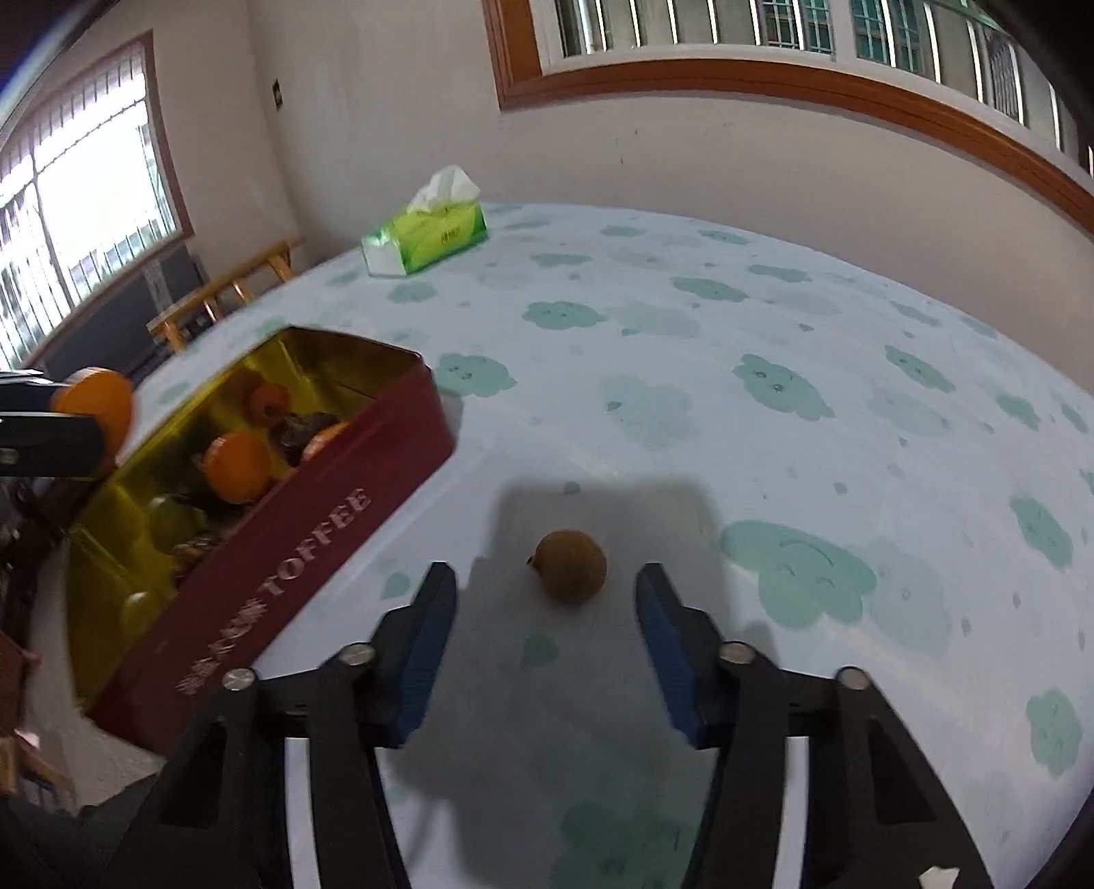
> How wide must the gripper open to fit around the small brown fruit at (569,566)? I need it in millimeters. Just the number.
23
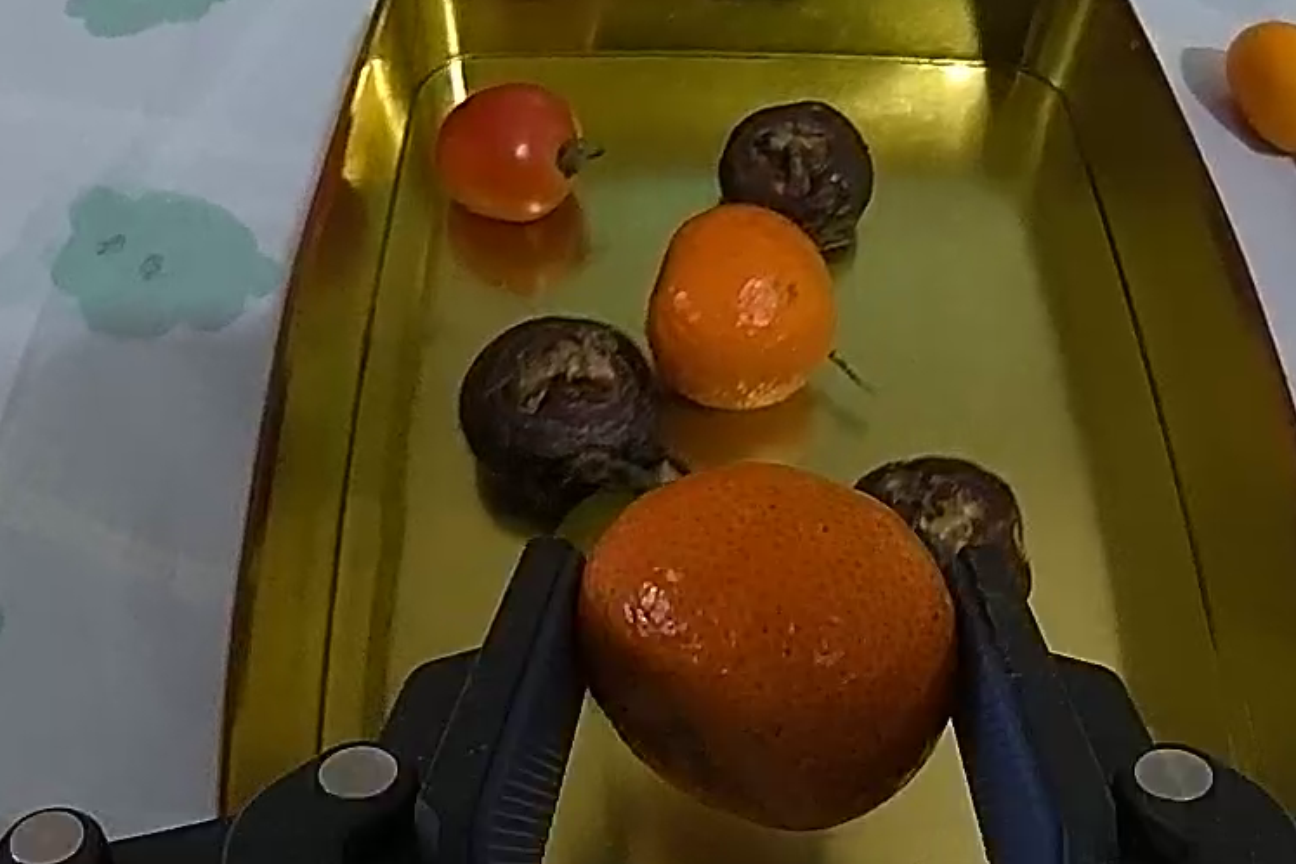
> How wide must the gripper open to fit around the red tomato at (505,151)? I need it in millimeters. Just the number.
32
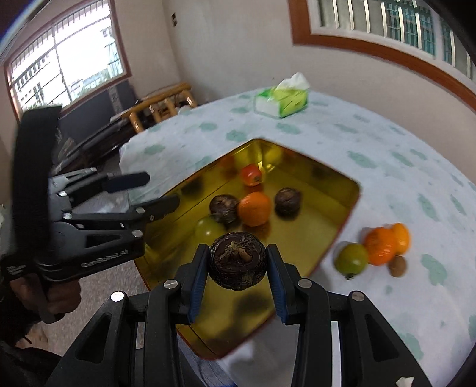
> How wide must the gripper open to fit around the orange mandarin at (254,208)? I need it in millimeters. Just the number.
38
